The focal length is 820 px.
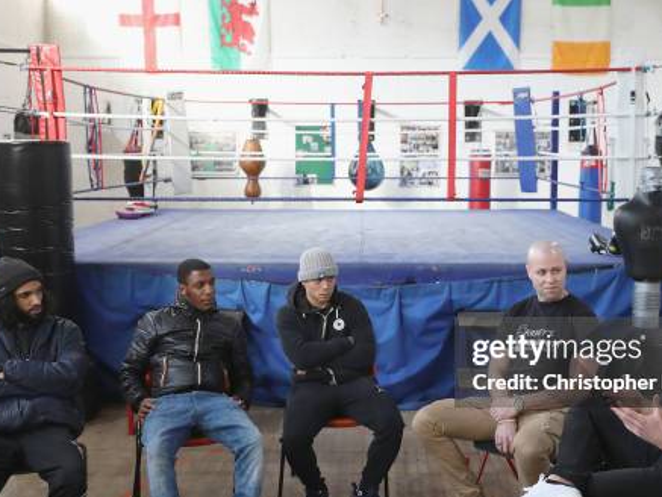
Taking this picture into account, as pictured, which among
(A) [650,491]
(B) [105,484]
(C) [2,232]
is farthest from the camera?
(C) [2,232]

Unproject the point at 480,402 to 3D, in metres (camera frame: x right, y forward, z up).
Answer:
(0.57, 3.11, -0.59)

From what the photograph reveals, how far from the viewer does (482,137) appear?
10414 mm

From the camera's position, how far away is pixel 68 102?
402 inches

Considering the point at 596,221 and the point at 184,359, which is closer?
the point at 184,359

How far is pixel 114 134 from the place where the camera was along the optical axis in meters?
10.3

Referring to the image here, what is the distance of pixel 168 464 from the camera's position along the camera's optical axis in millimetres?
2836

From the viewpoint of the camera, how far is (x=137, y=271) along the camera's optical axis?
444 centimetres

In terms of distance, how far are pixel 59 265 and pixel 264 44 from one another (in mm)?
6428

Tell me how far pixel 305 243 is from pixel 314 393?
6.62 ft

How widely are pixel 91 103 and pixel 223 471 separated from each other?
20.2 feet

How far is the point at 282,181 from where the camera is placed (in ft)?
33.8

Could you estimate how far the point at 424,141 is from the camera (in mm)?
10550

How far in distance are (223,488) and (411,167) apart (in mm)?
7495

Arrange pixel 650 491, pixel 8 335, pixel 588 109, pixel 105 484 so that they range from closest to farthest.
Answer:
1. pixel 650 491
2. pixel 8 335
3. pixel 105 484
4. pixel 588 109

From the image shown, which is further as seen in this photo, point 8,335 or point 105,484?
point 105,484

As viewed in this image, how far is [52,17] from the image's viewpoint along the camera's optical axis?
10.2 meters

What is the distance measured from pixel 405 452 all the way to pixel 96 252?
2.16m

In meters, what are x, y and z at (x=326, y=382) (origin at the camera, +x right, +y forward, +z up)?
(-0.02, 3.28, -0.54)

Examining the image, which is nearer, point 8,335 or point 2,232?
point 8,335

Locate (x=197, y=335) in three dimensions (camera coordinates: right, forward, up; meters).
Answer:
(-0.52, 3.26, -0.34)

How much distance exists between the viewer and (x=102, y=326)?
450cm

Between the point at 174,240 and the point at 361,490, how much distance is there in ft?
8.51
